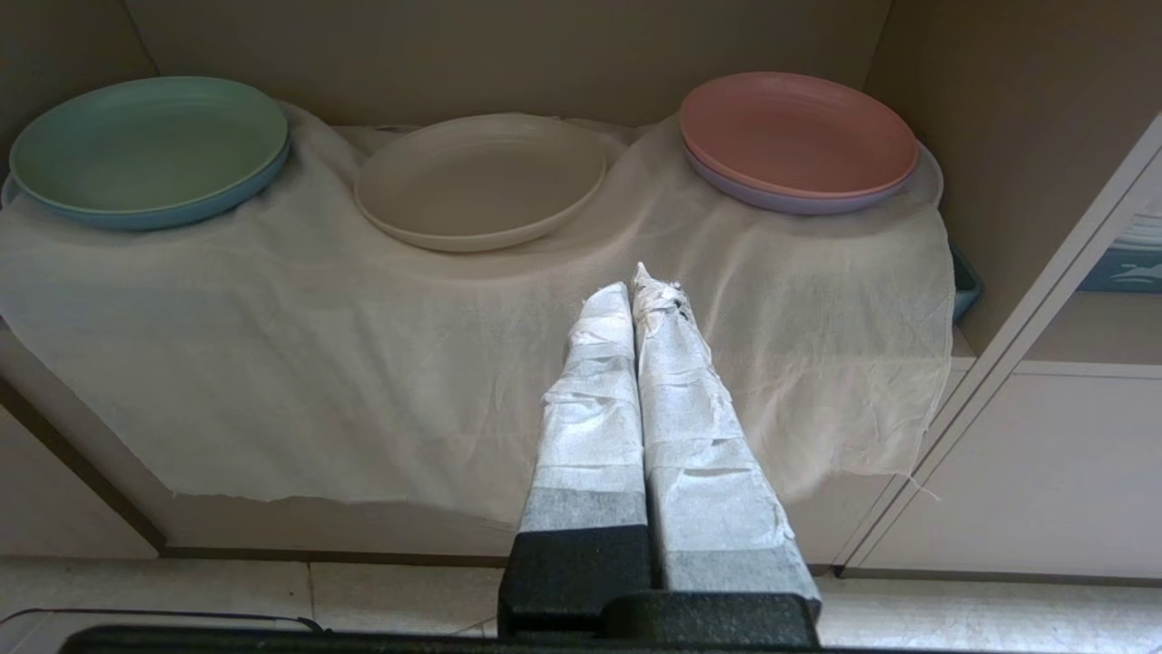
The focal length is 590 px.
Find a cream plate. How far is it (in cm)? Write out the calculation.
Location: (481, 178)
Endpoints: (353, 194), (606, 174)
Size in pixels = √((606 − 353)² + (194 − 174)²) = 254 px
True size ≈ 20.2 cm
Distance from the camera = focal length × true size ÷ size in pixels = 590 × 20.2 ÷ 254 = 46.9 cm
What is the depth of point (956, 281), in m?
0.461
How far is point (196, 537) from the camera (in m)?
0.686
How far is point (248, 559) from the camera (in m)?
0.730
